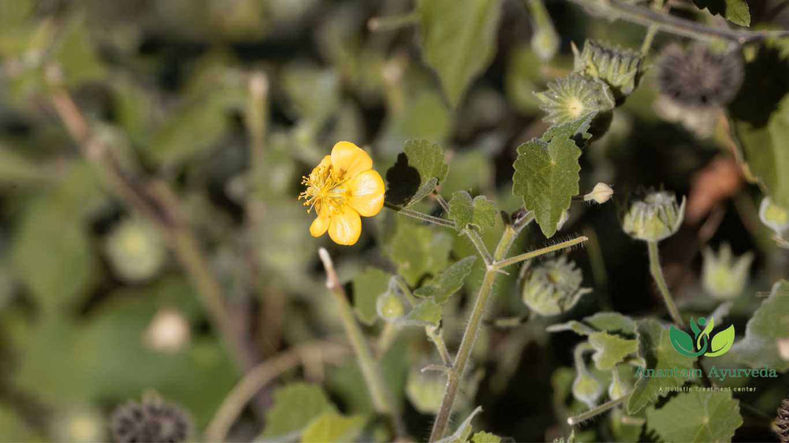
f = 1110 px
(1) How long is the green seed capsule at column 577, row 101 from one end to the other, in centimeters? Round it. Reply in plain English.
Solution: The longest side of the green seed capsule at column 577, row 101 is approximately 2cm.
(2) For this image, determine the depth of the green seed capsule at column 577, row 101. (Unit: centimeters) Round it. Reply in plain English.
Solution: The scene depth at the green seed capsule at column 577, row 101 is 24cm.
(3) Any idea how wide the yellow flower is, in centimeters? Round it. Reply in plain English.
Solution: From the image, the width of the yellow flower is estimated at 2cm.
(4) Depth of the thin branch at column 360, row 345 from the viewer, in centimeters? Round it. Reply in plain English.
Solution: The range from the camera to the thin branch at column 360, row 345 is 29cm.
